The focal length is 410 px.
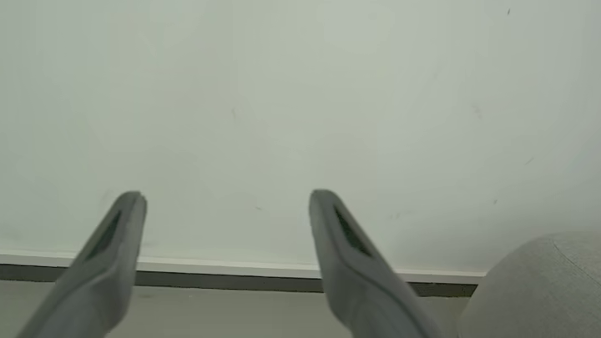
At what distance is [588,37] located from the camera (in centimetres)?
76.6

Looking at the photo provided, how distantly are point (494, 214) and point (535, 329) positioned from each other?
1.144ft

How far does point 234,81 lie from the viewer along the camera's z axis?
62.5 centimetres

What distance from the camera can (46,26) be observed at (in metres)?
0.507

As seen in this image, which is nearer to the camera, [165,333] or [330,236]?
[330,236]

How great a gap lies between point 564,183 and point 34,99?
1000 mm

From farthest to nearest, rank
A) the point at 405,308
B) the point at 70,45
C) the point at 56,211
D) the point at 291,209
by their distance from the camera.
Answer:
the point at 291,209
the point at 56,211
the point at 70,45
the point at 405,308

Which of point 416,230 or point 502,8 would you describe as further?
point 416,230

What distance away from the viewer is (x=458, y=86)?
0.742 meters

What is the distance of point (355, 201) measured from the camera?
798mm

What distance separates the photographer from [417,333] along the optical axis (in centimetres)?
7.0

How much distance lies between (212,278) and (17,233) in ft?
1.221

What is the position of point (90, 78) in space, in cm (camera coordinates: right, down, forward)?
(-30.9, -13.6, 55.6)

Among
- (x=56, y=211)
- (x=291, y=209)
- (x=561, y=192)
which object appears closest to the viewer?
(x=56, y=211)

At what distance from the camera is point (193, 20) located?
1.856 feet

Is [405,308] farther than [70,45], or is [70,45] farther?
[70,45]

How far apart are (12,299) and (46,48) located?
449 millimetres

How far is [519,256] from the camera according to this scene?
659 millimetres

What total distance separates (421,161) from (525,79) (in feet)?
0.709

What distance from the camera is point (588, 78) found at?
2.647 ft

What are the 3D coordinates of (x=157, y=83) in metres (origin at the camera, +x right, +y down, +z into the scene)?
(-0.216, -0.132, 0.590)

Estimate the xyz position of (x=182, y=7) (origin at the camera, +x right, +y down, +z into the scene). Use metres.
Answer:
(-0.165, -0.229, 0.554)

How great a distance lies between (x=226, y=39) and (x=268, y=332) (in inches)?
20.58
